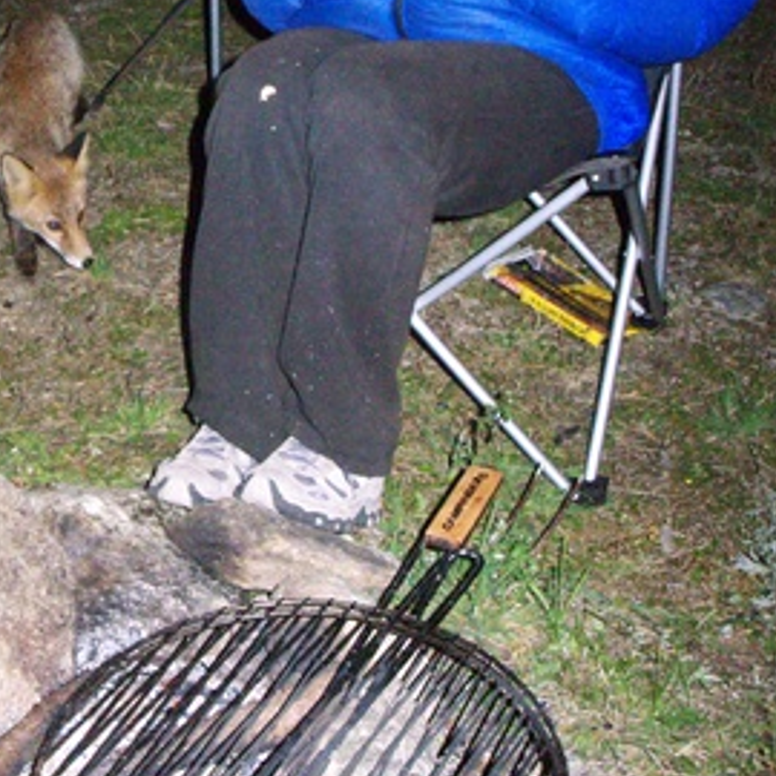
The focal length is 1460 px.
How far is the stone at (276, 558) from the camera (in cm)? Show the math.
Edge pixels: (156, 510), (392, 579)
Physical size: about 40.4 cm
Size in pixels = sqrt((392 - 156)^2 + (579 - 510)^2) = 246 px
Distance from the camera = focal length * physical size / size in pixels = 1460 * 40.4 / 246 = 239.8 cm
